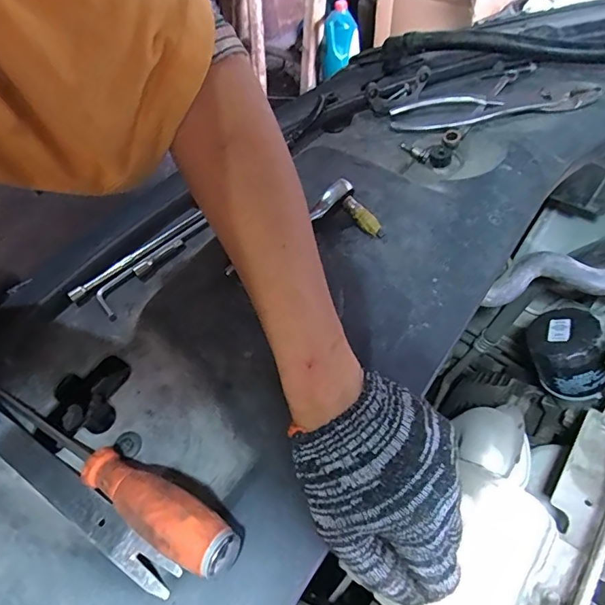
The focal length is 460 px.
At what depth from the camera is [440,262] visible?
1.188ft

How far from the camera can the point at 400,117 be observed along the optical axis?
1.587 feet

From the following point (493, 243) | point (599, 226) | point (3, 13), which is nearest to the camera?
point (3, 13)

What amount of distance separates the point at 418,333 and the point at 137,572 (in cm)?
23.4

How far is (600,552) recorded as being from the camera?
1.130ft

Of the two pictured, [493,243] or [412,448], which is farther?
[493,243]

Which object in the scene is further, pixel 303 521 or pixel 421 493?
pixel 303 521

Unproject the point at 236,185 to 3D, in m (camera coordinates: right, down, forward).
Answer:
(-0.037, -0.067, 0.260)

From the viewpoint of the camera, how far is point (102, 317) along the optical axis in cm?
39.6

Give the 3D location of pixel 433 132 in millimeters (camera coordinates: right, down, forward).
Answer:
(132, -172, 460)

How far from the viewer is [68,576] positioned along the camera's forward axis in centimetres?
26.9

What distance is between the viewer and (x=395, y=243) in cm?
37.5

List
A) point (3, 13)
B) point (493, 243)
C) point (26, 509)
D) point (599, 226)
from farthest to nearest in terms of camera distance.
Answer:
point (599, 226) > point (493, 243) > point (26, 509) > point (3, 13)

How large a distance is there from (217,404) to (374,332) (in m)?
0.12

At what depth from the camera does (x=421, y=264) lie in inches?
14.28

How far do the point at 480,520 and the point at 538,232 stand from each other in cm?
47.9

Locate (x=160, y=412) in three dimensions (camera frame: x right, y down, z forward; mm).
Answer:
(-104, 80, 336)

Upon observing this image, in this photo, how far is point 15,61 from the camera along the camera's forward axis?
0.21m

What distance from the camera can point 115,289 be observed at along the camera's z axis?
0.41 meters

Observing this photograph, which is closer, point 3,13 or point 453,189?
point 3,13

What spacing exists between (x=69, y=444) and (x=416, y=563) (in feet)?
0.78

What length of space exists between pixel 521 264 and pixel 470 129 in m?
0.15

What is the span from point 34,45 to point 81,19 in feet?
0.08
